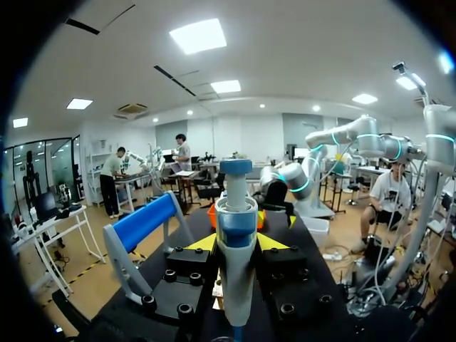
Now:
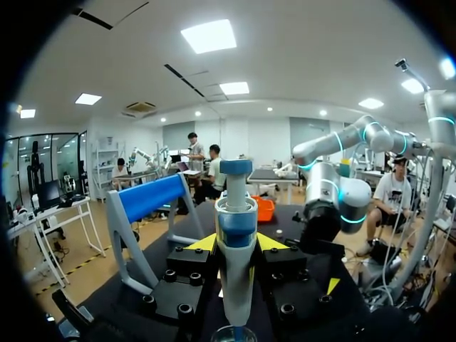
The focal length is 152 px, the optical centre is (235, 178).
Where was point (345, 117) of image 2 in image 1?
[338, 112]
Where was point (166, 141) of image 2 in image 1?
[159, 141]
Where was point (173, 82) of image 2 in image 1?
[164, 83]
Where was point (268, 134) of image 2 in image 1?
[261, 131]
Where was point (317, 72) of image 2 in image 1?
[309, 69]
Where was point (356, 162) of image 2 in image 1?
[350, 157]
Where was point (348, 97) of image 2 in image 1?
[342, 93]
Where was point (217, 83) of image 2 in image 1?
[208, 82]
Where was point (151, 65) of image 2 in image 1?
[141, 67]
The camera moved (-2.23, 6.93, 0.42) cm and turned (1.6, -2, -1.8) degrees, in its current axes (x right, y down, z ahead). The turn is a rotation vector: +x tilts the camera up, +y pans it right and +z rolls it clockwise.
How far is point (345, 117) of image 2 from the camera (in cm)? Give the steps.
In image 1: (338, 112)
Lens distortion: too large to triangulate
Estimated depth ≈ 407.8 cm
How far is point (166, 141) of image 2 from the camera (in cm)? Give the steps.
In image 1: (159, 141)
Lens distortion: too large to triangulate
Estimated depth ≈ 592.8 cm
